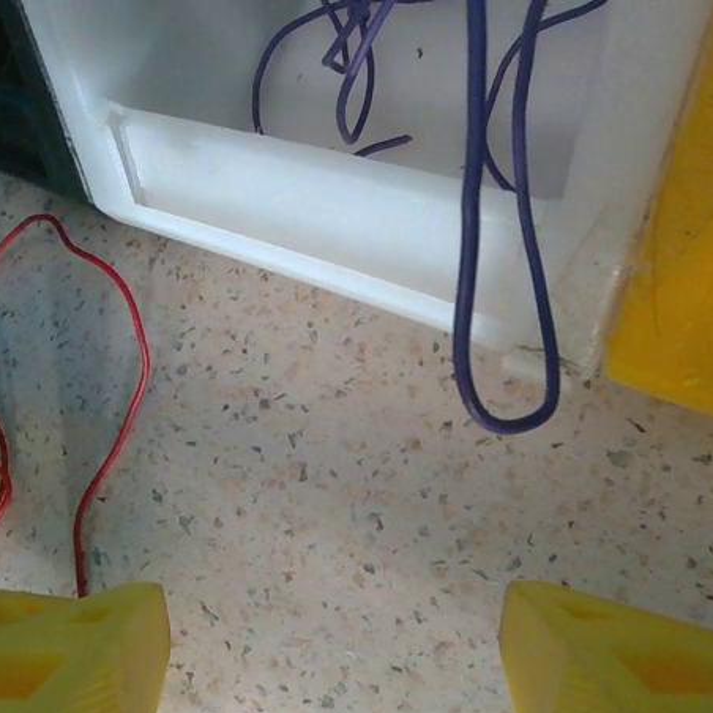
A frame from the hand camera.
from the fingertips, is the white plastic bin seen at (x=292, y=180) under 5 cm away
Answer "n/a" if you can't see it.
no
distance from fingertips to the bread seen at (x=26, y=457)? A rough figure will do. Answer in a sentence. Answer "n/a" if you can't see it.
n/a
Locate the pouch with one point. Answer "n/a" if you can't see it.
n/a
